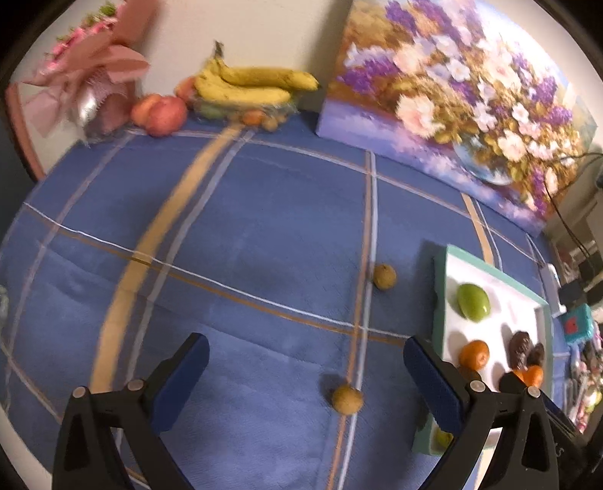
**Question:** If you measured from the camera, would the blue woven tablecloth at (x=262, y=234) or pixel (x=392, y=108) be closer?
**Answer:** The blue woven tablecloth at (x=262, y=234).

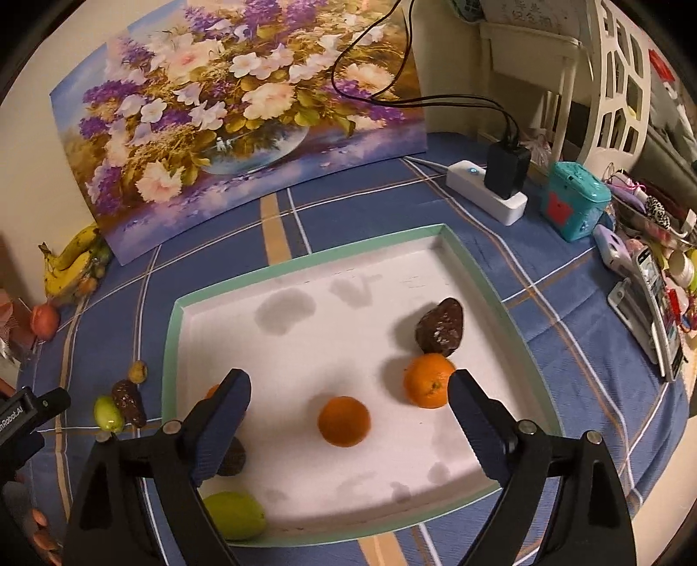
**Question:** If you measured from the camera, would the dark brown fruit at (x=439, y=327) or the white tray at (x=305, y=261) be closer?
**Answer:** The dark brown fruit.

